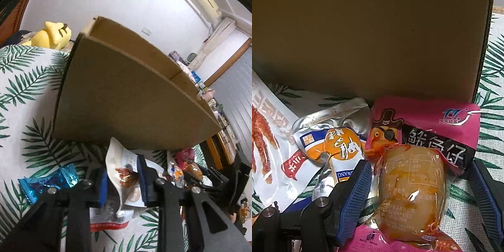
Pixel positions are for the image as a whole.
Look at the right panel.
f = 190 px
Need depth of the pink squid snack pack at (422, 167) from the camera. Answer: 97 mm
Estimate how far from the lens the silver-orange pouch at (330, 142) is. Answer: 138 mm
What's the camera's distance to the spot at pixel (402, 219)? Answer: 82 mm
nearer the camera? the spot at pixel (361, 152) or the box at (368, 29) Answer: the box at (368, 29)
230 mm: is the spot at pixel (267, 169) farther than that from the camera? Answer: no
